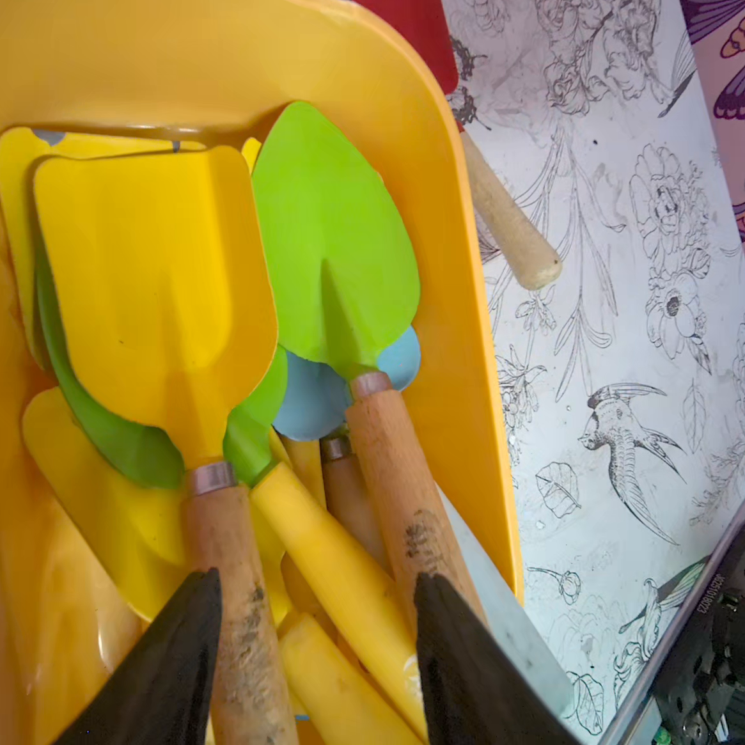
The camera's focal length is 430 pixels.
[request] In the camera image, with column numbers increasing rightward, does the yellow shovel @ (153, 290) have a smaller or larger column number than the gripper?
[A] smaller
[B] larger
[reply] A
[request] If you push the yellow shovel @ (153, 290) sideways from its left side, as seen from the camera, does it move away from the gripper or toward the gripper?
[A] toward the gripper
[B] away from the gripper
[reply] A
